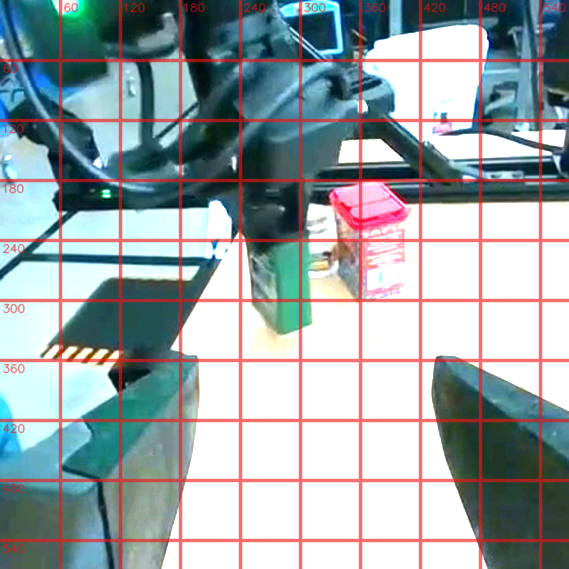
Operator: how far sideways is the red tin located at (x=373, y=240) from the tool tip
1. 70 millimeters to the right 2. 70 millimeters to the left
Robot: 1
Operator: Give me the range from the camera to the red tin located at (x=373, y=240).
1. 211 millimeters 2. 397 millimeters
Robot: 2
